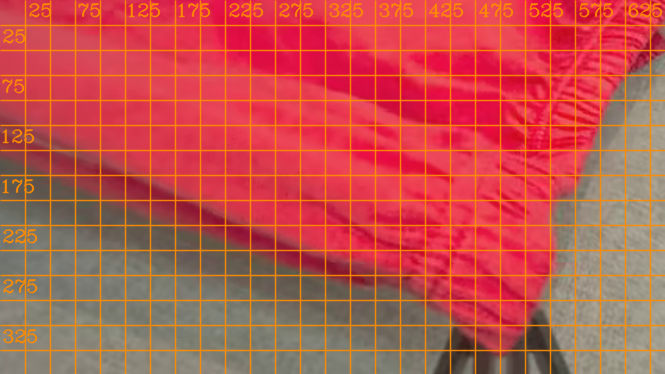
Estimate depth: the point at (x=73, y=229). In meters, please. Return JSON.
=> {"value_m": 0.223}
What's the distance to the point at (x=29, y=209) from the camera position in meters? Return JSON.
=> {"value_m": 0.232}
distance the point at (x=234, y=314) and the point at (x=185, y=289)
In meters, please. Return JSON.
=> {"value_m": 0.020}
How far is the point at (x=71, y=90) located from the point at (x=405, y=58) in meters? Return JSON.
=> {"value_m": 0.093}
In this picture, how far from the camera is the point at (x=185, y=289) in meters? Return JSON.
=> {"value_m": 0.202}
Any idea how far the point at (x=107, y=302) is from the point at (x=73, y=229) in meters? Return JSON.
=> {"value_m": 0.031}
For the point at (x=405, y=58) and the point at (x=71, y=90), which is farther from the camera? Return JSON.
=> {"value": "point at (x=405, y=58)"}
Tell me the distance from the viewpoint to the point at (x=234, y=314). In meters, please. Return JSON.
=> {"value_m": 0.193}
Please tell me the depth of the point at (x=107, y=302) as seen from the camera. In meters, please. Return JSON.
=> {"value_m": 0.206}
